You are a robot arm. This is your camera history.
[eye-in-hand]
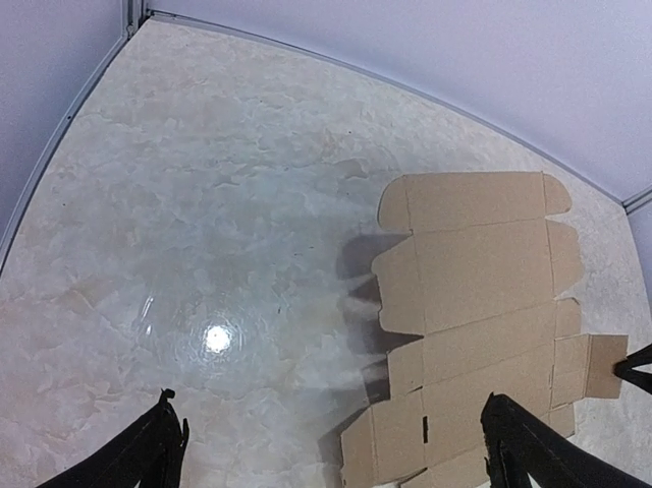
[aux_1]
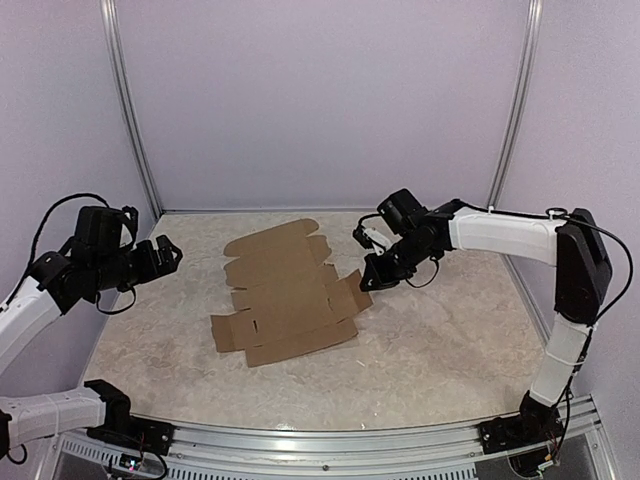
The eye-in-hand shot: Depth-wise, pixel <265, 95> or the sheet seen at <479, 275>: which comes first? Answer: the sheet seen at <479, 275>
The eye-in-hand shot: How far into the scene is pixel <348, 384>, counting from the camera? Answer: 12.3 inches
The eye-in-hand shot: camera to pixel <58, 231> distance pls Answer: 10.7 inches
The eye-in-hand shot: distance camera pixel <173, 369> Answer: 10.5 inches
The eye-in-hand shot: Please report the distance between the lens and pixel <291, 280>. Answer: 13.2 inches
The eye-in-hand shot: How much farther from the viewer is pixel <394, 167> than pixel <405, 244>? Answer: 6.3 inches
